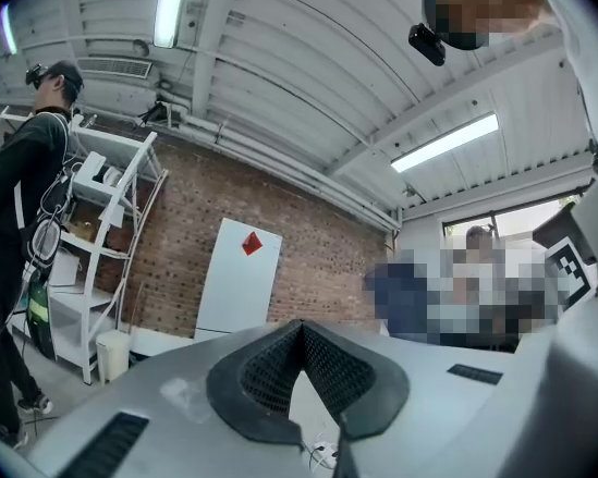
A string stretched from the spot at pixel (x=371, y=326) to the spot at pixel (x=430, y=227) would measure 216cm.
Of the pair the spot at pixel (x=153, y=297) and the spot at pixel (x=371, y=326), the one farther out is the spot at pixel (x=371, y=326).
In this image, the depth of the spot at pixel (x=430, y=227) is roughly 261cm.
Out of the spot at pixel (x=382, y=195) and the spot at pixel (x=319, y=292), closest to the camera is the spot at pixel (x=319, y=292).
